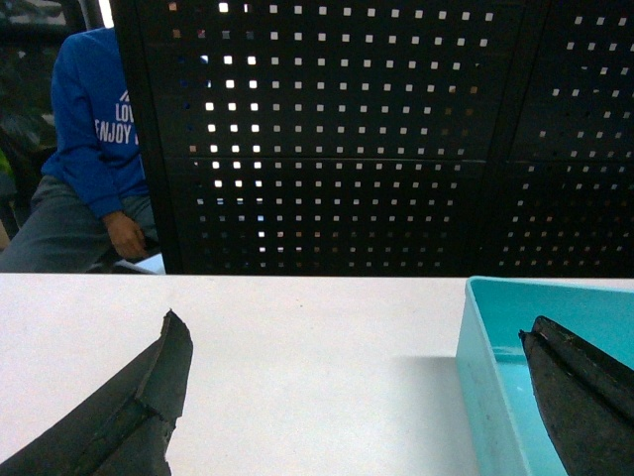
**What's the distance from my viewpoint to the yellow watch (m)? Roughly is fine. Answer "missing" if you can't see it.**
missing

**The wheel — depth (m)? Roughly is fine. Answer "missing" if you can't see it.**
missing

